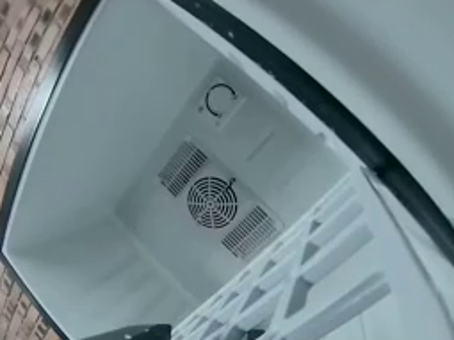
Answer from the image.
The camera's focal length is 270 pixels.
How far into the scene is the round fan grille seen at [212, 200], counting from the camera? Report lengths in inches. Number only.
15.9
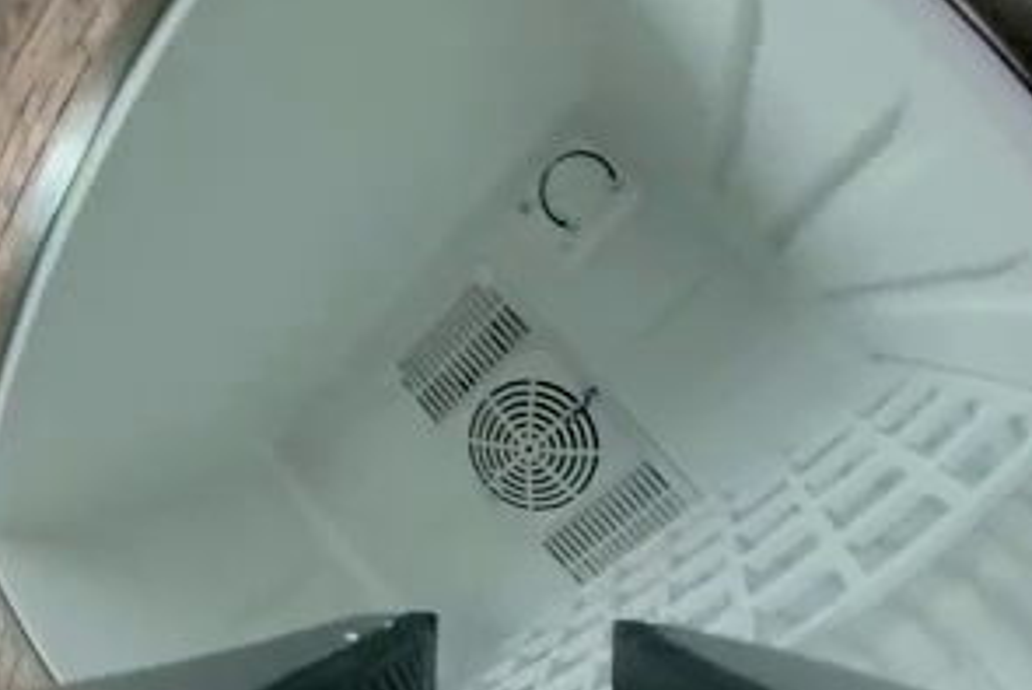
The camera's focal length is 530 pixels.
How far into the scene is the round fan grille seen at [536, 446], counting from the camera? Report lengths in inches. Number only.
12.3
